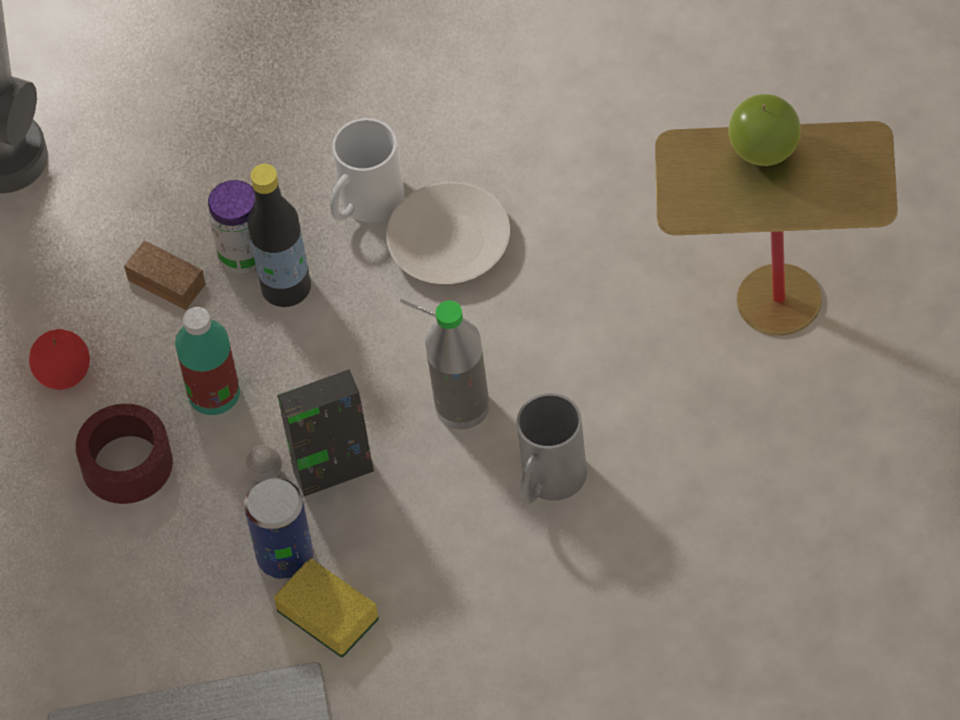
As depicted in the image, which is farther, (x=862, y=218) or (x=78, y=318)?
(x=78, y=318)

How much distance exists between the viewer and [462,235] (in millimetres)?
5184

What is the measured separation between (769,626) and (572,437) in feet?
1.00

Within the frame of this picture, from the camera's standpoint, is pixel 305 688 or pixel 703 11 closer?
pixel 305 688

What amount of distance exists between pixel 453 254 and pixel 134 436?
44.0 centimetres

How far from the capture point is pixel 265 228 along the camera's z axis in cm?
502.5

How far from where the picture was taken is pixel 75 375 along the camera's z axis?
5074 millimetres

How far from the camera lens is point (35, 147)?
17.263 feet

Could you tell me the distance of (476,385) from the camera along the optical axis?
497.8 cm

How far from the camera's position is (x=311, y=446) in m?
4.93

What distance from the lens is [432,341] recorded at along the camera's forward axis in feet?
16.16

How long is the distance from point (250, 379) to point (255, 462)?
14.5cm

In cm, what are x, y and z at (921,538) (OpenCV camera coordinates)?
(49.9, 20.2, 491.9)

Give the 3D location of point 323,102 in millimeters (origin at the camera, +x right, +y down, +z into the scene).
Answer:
(-191, -314, 5310)

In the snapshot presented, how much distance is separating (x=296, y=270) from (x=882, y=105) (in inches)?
29.23

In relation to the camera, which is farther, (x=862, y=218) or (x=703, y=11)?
(x=703, y=11)

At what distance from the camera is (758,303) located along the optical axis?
509.6 cm

